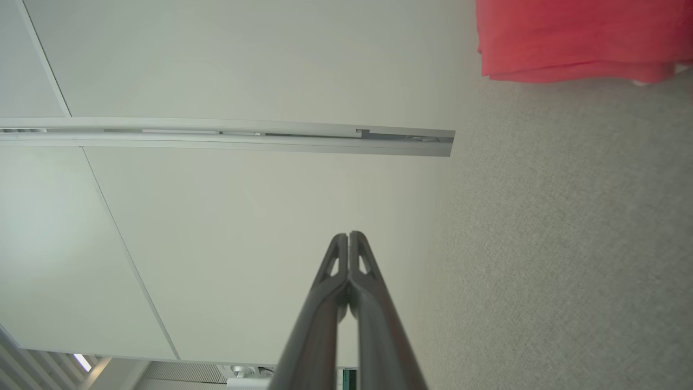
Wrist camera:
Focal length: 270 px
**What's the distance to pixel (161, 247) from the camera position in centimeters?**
87.5 cm

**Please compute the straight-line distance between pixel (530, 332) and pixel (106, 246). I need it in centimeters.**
114.2 cm

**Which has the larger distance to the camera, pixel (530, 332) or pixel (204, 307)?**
pixel (204, 307)

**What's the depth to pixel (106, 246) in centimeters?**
85.5 cm

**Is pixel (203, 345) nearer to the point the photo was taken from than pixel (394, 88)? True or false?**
false

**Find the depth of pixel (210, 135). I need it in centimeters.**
70.9 cm

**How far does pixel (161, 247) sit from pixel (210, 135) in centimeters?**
44.5 cm

